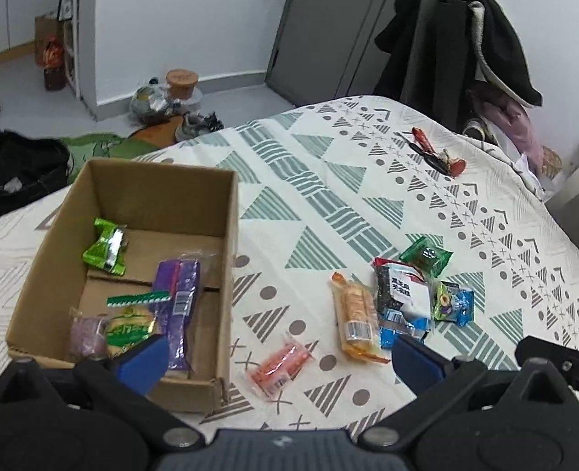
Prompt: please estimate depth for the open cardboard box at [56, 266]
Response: 238 millimetres

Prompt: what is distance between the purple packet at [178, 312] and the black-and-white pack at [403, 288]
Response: 236 millimetres

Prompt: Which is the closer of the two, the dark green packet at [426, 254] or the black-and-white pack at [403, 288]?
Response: the black-and-white pack

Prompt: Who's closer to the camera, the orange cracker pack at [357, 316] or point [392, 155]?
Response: the orange cracker pack at [357, 316]

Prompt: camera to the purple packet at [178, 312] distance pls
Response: 270 millimetres

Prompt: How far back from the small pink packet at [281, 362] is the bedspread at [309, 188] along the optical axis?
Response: 179 millimetres

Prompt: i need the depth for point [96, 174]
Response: 300 millimetres

